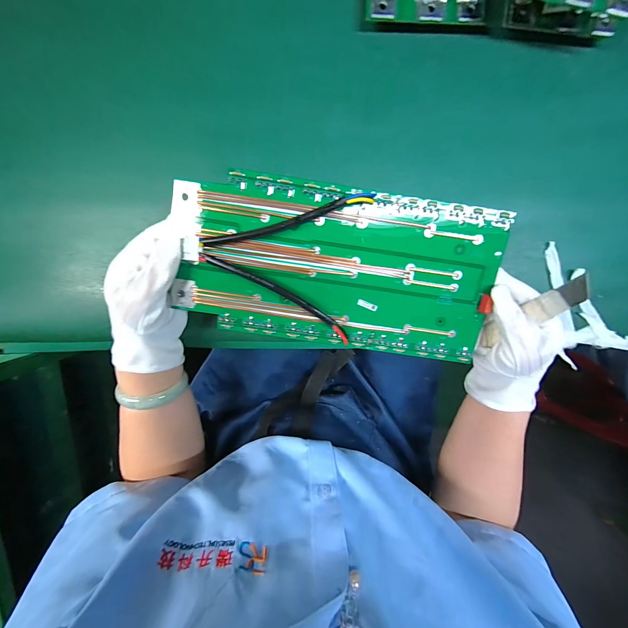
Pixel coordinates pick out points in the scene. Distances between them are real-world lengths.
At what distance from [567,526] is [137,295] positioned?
2130mm

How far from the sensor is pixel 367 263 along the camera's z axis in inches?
9.69

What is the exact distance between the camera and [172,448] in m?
0.319

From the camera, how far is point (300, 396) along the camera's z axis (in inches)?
15.56

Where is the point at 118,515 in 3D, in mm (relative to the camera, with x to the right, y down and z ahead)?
(-179, 185, 250)

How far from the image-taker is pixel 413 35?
268 millimetres

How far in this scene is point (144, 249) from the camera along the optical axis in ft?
0.746

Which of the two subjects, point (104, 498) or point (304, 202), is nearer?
point (304, 202)

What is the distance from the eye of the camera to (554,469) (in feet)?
4.433

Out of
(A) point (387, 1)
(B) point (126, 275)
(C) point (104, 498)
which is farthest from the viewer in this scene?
(C) point (104, 498)

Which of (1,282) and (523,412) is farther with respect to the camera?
(1,282)

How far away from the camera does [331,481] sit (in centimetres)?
27.9

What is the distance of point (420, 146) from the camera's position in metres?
0.290

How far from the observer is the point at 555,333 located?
23.7cm

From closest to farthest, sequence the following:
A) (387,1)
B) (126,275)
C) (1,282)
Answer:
1. (126,275)
2. (387,1)
3. (1,282)

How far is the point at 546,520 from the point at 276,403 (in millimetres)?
1969

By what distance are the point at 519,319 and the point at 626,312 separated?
0.194 m

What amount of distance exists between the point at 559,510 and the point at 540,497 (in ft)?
0.297

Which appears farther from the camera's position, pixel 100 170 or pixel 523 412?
pixel 100 170

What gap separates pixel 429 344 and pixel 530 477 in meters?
1.846

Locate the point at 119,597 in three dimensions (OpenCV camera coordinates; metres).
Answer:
(-0.125, 0.182, 0.175)

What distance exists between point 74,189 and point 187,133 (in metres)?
0.158

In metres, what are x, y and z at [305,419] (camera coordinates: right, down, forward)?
(-0.012, 0.143, 0.369)
